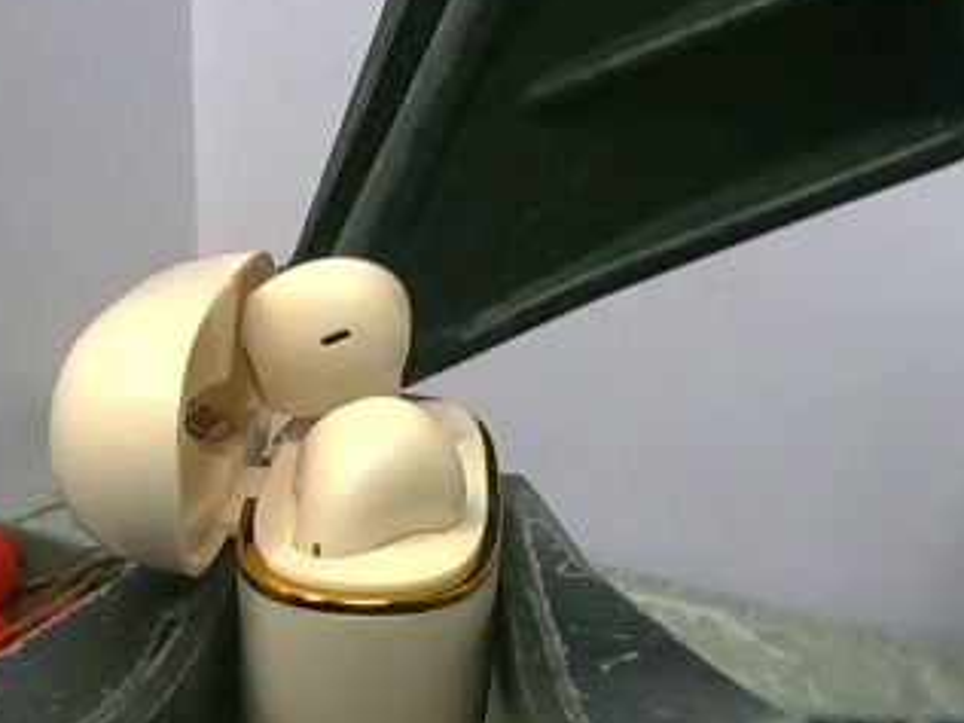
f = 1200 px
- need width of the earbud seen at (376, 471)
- Width-wise, the earbud seen at (376, 471) comes in at 1.5 cm.
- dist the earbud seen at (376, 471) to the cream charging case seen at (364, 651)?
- Measured point to point, the earbud seen at (376, 471) and the cream charging case seen at (364, 651) are 1.5 cm apart.
